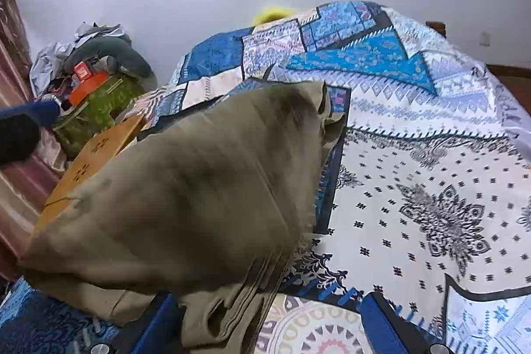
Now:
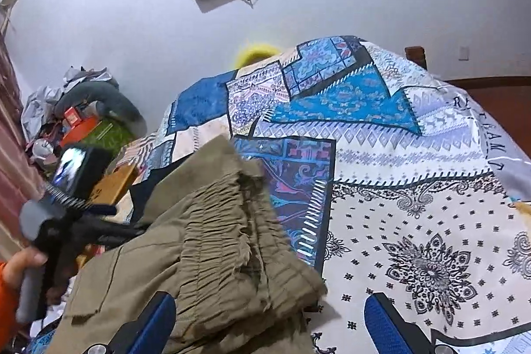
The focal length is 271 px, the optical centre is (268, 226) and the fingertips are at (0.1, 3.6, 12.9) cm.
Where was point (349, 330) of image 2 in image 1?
[362, 255]
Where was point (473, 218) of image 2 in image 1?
[487, 174]
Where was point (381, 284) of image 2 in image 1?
[394, 219]
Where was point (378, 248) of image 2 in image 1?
[391, 187]
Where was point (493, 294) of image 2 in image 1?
[506, 251]
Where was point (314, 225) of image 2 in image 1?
[326, 159]
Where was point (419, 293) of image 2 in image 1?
[432, 236]
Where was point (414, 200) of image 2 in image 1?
[428, 153]
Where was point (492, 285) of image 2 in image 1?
[506, 241]
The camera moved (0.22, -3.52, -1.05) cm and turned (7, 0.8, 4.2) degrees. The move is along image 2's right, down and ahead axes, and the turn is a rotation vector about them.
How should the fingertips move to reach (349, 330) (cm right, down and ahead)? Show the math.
In image 1: (362, 255)
Lens distortion: too large to triangulate
Depth ≈ 16.1 cm
Right of the camera ≈ 5.2 cm
Down from the camera ≈ 6.7 cm
Offset = (right, down, depth) - fingertips = (5.2, 6.7, 16.1) - (0.1, 3.6, 12.9) = (5.1, 3.1, 3.2) cm
Is that point where the fingertips would close? no
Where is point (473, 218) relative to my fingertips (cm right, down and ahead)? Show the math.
In image 1: (487, 174)
Lens distortion: too large to triangulate
Depth ≈ 22.0 cm
Right of the camera ≈ 21.0 cm
Down from the camera ≈ -0.8 cm
Offset = (right, down, depth) - fingertips = (21.0, -0.8, 22.0) - (0.1, 3.6, 12.9) = (20.9, -4.4, 9.1) cm
Is that point where the fingertips would close? no
